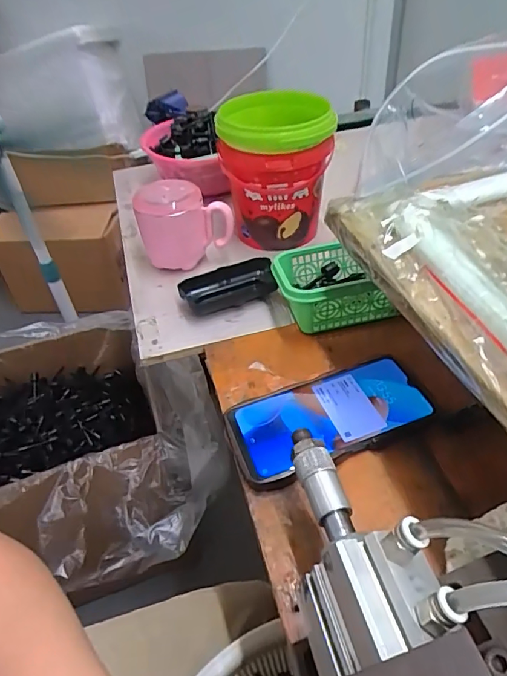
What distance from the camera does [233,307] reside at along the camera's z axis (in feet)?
1.671

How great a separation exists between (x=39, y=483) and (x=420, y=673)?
2.048ft

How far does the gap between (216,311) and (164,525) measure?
340 millimetres

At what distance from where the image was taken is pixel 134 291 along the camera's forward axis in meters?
0.547

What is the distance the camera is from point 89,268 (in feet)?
5.176

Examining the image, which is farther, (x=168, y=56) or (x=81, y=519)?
(x=168, y=56)

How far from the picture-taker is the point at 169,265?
57.1cm

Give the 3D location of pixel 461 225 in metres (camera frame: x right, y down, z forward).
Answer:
(0.148, -0.080, 0.332)

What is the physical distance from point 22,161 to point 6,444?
0.650 metres

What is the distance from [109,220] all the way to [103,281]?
9.17 inches

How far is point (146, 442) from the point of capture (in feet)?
2.314

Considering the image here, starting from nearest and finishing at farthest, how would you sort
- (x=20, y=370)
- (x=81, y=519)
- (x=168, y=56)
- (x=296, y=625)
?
(x=296, y=625)
(x=81, y=519)
(x=20, y=370)
(x=168, y=56)

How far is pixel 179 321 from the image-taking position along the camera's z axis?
0.511m

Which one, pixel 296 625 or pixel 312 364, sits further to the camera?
pixel 312 364

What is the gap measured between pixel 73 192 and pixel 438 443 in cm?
113.9

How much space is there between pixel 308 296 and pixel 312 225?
190 mm

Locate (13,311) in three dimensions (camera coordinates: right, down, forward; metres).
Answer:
(-0.927, -0.101, 1.800)

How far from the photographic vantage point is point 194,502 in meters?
0.675

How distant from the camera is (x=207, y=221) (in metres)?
0.557

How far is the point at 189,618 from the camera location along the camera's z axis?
49.3 centimetres

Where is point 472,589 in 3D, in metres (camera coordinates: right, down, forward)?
(0.091, 0.105, 0.194)

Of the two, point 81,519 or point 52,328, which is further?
point 52,328

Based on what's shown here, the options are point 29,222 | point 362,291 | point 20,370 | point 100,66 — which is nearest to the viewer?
point 362,291
